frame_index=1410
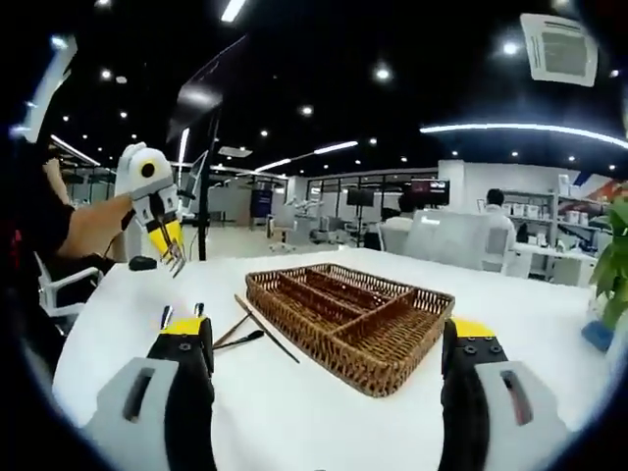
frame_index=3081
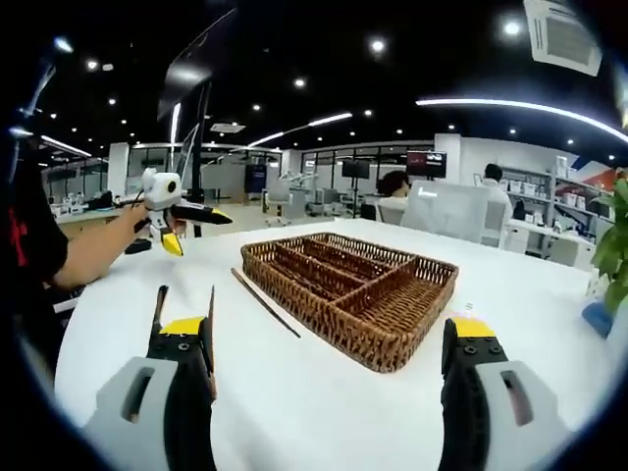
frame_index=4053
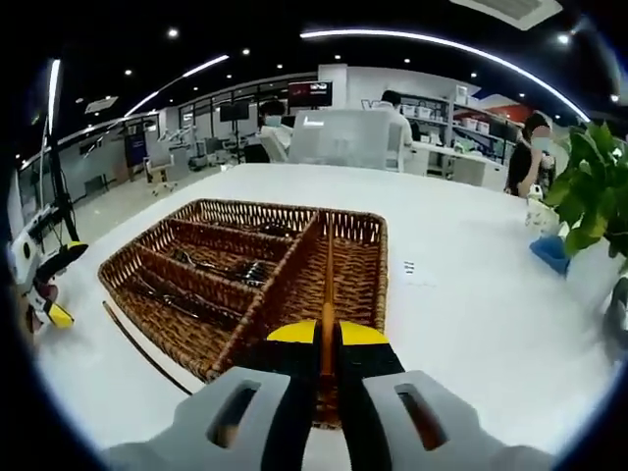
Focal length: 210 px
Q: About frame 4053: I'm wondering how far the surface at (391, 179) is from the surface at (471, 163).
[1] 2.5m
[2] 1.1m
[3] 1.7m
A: 1
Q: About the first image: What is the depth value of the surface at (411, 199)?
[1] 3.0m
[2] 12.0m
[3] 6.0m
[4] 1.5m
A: 1
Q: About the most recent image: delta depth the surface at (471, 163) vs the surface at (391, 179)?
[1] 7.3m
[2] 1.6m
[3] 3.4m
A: 2
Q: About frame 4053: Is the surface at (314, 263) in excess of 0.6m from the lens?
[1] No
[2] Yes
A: 1
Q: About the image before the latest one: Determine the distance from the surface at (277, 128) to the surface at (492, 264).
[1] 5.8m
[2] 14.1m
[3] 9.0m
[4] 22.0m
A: 1
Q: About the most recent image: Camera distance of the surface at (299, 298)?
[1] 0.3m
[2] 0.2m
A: 2
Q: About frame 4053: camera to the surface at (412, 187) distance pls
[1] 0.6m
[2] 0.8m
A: 1
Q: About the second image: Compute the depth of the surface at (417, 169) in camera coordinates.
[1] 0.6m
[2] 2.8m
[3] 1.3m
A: 2
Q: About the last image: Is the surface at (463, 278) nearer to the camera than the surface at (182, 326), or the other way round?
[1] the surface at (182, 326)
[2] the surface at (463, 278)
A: 1
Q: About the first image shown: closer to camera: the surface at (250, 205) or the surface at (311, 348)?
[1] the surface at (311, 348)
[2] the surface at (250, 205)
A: 1
